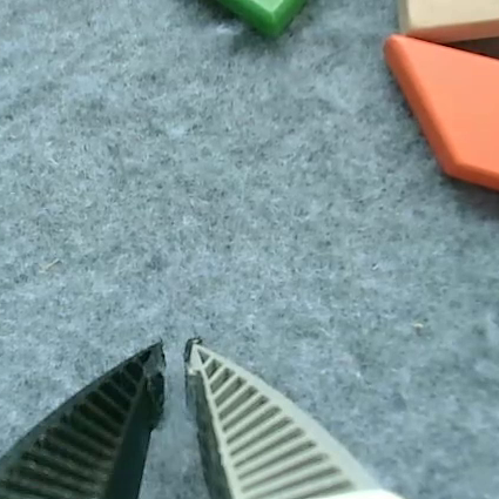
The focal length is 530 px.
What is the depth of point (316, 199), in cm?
12.7
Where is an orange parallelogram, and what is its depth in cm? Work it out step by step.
Pixel: (490, 114)
Opposite edges: (460, 178), (492, 59)
Size in pixels = sqrt((492 - 460)^2 + (178 - 59)^2) = 123 px
True size: about 2.6 cm
Depth = focal length * true size / size in pixels = 530 * 2.6 / 123 = 11.2 cm
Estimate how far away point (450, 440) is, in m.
0.120
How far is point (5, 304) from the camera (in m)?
0.141
